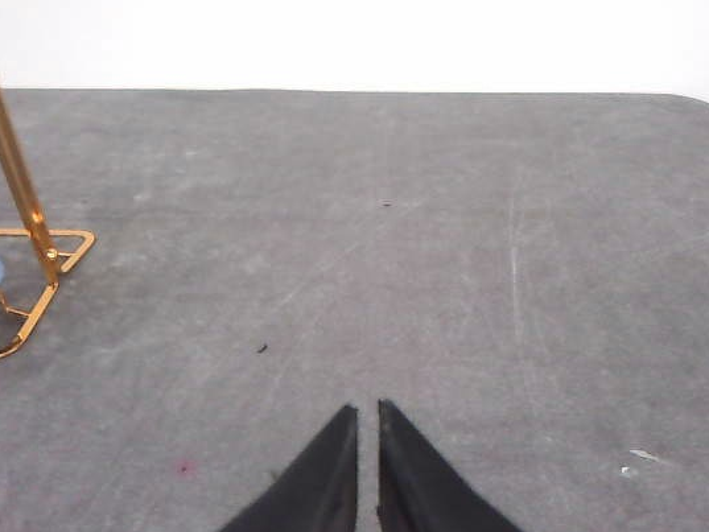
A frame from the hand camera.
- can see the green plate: nope
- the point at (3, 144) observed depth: 30.5 centimeters
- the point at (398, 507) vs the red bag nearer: red bag not found
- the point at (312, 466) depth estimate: 9.5 centimeters
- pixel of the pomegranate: can't see any pomegranate
